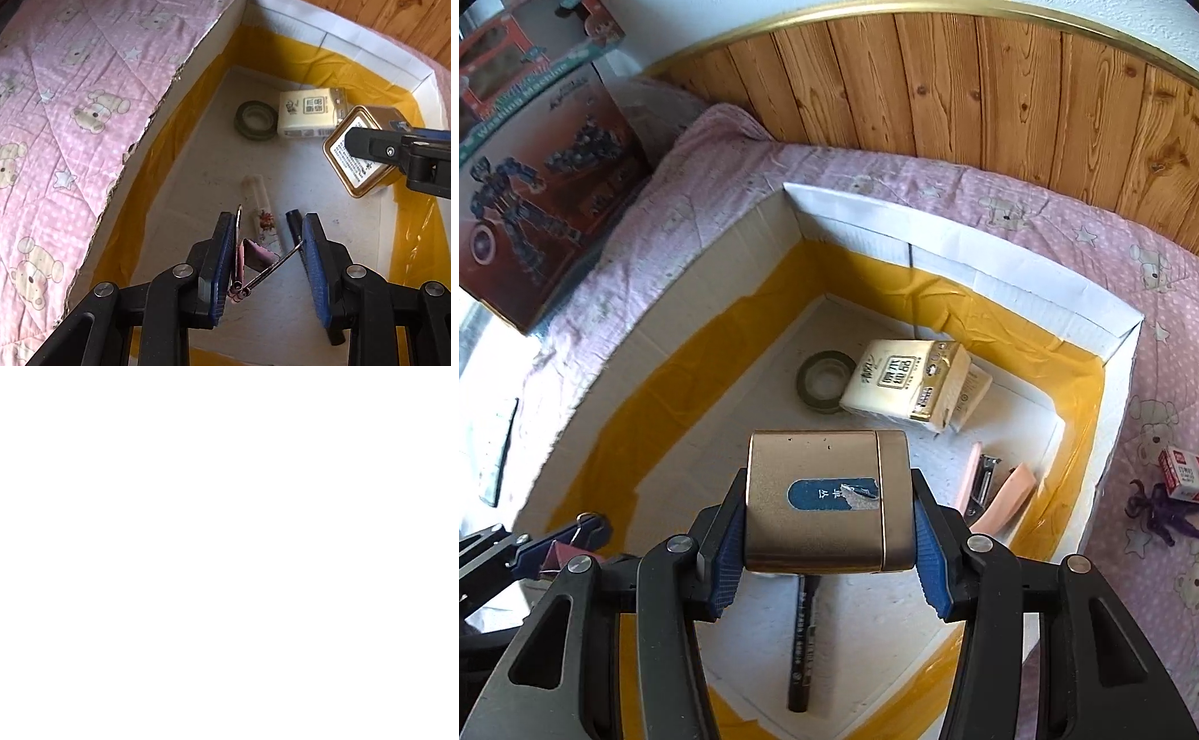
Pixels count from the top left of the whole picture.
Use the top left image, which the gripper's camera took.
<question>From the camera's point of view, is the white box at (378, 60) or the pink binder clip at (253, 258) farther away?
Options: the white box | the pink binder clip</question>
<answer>the white box</answer>
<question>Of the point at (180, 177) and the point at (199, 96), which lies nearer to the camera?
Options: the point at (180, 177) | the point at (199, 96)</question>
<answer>the point at (199, 96)</answer>
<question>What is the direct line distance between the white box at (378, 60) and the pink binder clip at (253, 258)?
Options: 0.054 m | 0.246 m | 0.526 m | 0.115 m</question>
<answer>0.246 m</answer>
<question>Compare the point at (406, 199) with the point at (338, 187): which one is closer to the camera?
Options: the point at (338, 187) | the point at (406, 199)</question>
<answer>the point at (406, 199)</answer>
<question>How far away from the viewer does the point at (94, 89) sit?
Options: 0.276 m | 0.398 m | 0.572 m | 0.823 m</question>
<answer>0.276 m</answer>
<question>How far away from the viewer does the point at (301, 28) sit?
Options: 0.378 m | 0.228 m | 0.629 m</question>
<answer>0.228 m</answer>
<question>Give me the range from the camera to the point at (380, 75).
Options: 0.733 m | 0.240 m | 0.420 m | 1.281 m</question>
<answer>0.240 m</answer>
